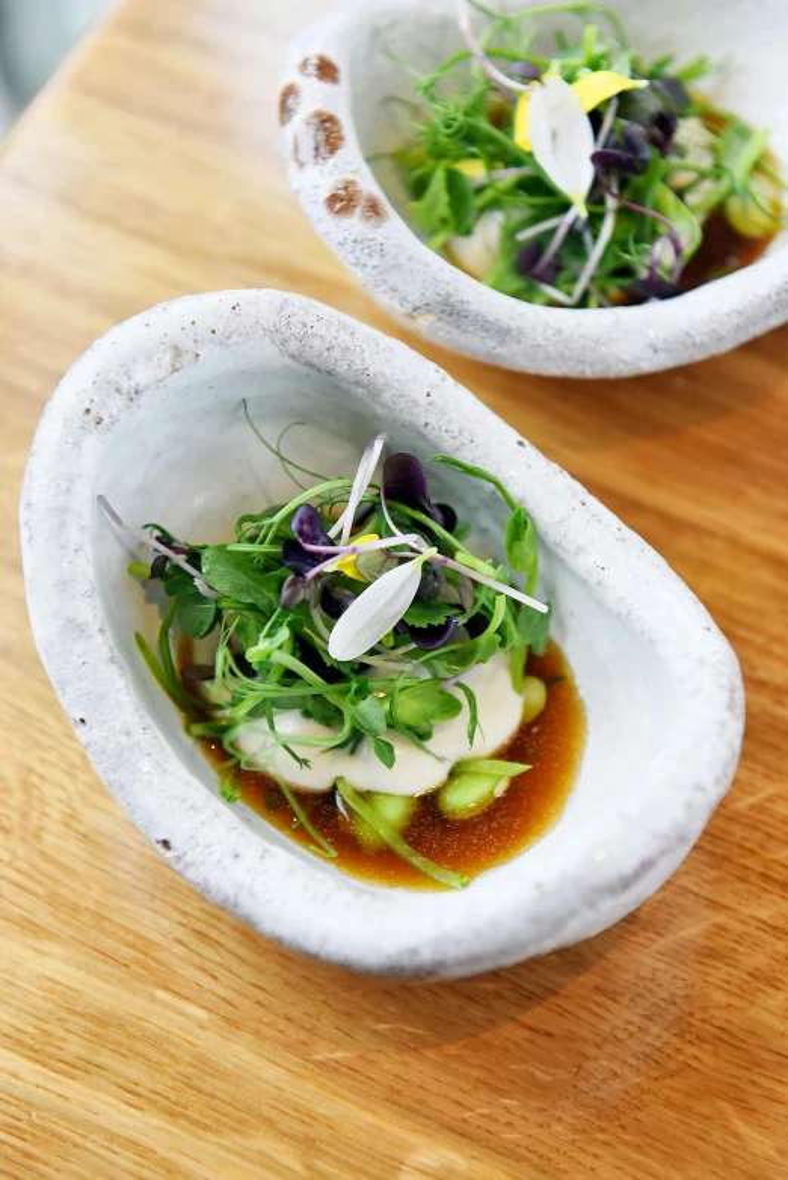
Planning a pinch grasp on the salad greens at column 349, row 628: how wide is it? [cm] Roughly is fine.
~8 centimetres
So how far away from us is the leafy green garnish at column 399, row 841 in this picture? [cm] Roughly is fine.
~32 centimetres
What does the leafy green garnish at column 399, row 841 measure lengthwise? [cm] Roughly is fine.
~3 centimetres
